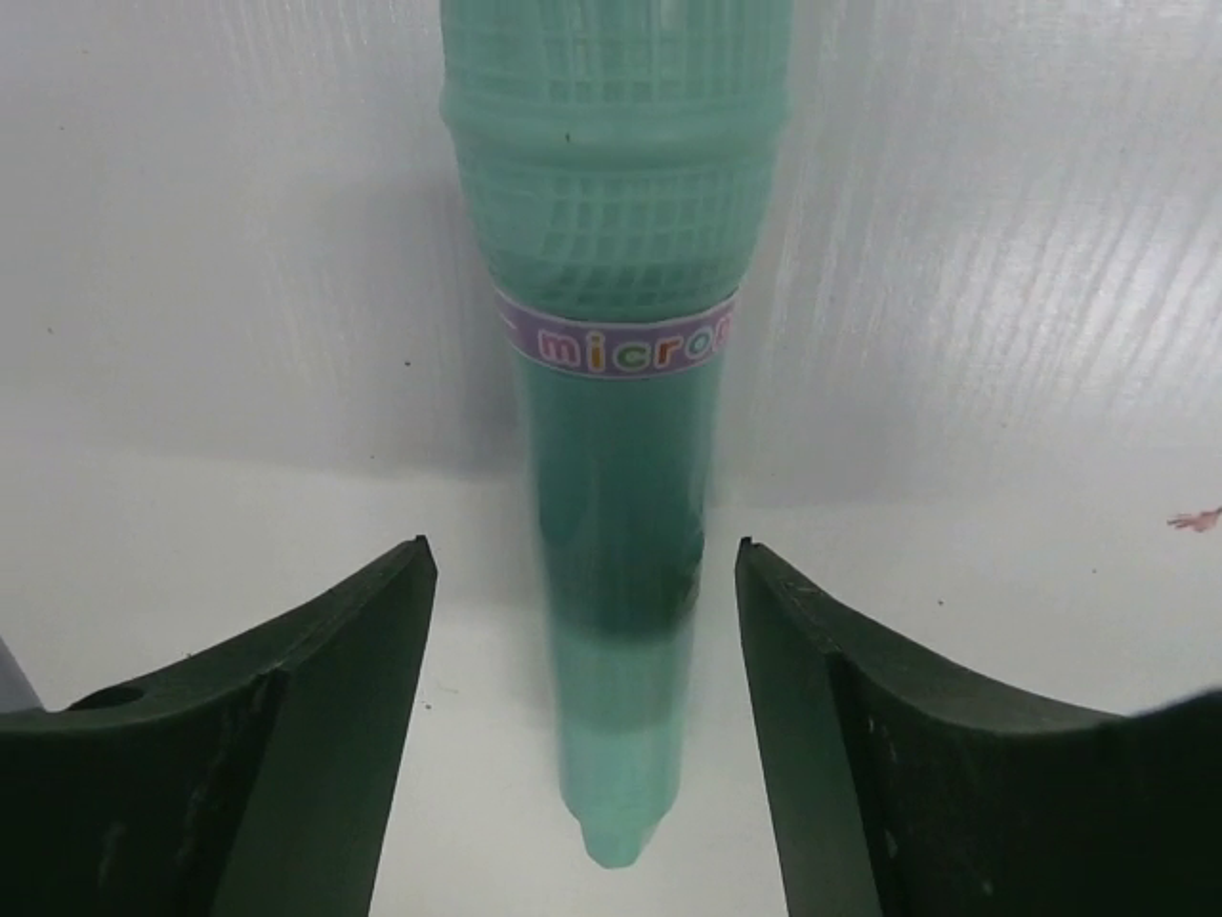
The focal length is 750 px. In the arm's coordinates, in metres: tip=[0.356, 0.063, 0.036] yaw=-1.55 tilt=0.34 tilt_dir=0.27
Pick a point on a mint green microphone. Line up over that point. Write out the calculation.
Mint green microphone: at (617, 125)
Going straight down, the gripper lands at: (584, 561)
Error right in the image ≈ 0.009 m
Error up in the image ≈ 0.081 m
Image right, in the arm's axes = (cos(yaw), sin(yaw)) = (cos(-1.55), sin(-1.55)) = (0.021, -1.000)
Image up, in the arm's axes = (-sin(yaw), cos(yaw)) = (1.000, 0.021)
Move = error right × image right + error up × image up = 0.009 × (0.021, -1.000) + 0.081 × (1.000, 0.021) = (0.081, -0.007) m
Target = tip + move = (0.356, 0.063) + (0.081, -0.007) = (0.437, 0.056) m
Distance to move = √(0.081² + (-0.007)²) = 0.081 m
Already lined up (within 0.02 m)? 0.081 ≥ 0.02, so no
